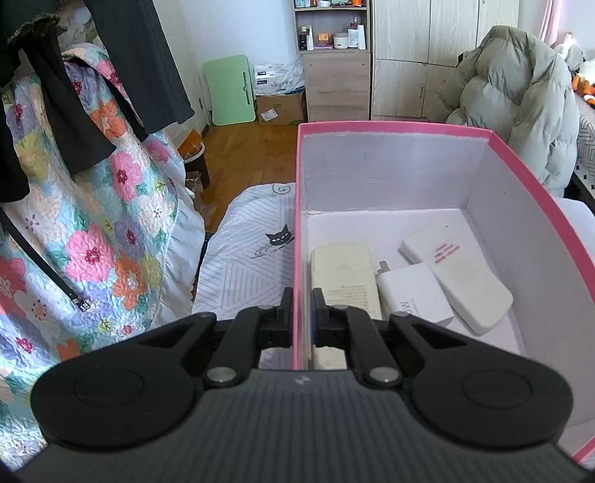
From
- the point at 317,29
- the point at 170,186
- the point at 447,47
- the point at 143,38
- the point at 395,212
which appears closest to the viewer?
the point at 395,212

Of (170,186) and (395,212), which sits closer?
(395,212)

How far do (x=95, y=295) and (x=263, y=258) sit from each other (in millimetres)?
612

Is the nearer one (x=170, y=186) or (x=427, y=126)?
(x=427, y=126)

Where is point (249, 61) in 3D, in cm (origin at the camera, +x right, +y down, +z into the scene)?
(-39.6, -131.9, 184.8)

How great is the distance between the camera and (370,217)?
29.8cm

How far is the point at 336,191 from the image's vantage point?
0.937ft

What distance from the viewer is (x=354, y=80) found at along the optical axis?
5.476 ft

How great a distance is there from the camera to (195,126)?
1996 mm

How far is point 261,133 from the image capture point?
202.9 cm

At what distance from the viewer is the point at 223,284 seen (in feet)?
0.814

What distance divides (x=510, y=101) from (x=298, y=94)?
150.5 centimetres

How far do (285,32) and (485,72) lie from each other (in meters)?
1.492

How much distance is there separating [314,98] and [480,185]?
178.4 centimetres

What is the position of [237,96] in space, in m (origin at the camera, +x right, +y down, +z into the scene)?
(-0.522, -1.118, 2.064)

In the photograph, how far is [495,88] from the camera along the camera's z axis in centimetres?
68.4

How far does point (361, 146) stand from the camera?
0.246 metres
